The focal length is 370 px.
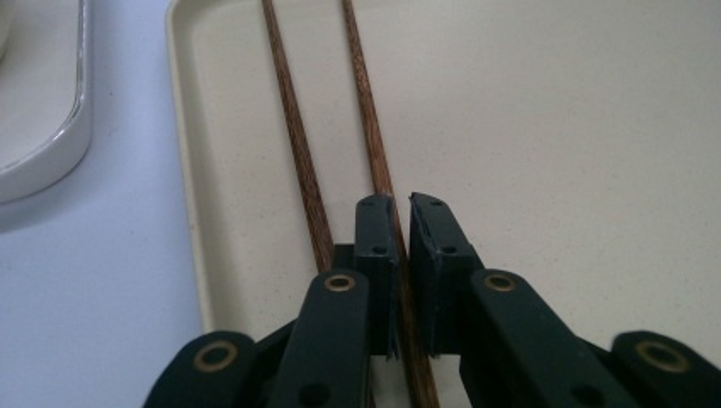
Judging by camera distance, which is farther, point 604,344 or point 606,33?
point 606,33

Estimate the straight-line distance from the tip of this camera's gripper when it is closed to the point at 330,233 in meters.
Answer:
0.02

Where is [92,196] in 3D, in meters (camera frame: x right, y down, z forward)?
(-0.090, -0.003, 0.123)

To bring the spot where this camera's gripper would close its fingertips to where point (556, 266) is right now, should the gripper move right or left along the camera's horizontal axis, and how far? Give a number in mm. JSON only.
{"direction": "right", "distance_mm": 51}

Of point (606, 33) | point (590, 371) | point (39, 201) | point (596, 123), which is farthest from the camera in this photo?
point (606, 33)

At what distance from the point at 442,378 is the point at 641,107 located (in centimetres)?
14.6

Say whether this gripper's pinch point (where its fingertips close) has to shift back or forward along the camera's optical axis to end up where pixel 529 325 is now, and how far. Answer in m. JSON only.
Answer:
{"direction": "back", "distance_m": 0.056}

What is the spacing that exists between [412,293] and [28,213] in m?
0.12

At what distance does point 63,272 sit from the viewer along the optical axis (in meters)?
0.11

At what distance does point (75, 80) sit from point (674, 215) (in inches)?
9.15

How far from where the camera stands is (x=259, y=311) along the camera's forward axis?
0.338ft

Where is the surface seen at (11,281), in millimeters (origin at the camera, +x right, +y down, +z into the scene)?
(-102, 23, 107)

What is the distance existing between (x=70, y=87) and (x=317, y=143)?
10.4 centimetres

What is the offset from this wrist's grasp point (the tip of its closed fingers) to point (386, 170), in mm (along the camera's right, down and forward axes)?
(-1, -19, 16)

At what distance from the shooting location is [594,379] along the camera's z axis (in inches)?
1.87

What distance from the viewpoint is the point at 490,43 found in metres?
0.17

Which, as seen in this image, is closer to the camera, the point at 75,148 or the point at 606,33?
the point at 75,148

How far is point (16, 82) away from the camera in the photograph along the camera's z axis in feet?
0.48

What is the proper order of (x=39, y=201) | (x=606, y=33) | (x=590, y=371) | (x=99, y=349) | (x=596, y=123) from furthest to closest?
(x=606, y=33) > (x=596, y=123) > (x=39, y=201) > (x=99, y=349) > (x=590, y=371)

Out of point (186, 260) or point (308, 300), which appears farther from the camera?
point (186, 260)

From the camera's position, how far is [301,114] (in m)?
0.14

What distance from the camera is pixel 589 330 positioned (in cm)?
10.5

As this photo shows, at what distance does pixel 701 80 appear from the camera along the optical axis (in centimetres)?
16.6

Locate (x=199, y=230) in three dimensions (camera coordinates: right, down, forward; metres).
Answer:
(-0.045, 0.007, 0.103)

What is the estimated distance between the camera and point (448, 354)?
79 mm

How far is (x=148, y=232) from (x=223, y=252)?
28mm

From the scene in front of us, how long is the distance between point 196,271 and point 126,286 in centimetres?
3.0
